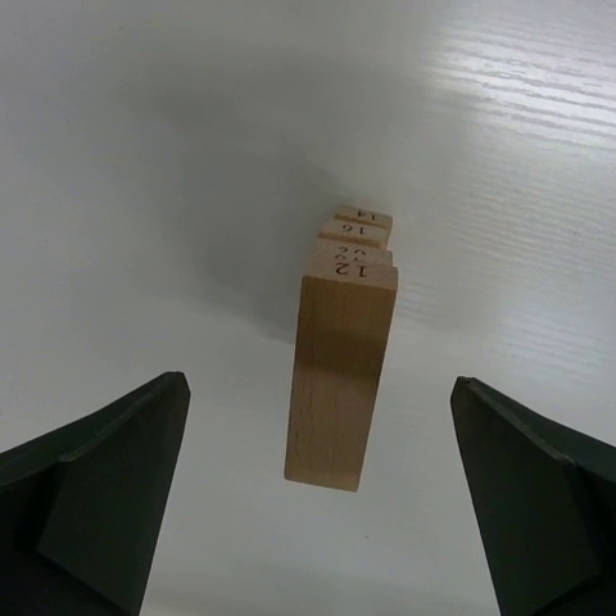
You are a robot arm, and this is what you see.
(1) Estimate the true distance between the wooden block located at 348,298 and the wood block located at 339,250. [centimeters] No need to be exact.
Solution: 3 centimetres
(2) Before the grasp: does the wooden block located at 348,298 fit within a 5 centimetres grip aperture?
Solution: yep
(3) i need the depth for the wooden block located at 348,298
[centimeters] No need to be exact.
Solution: 14 centimetres
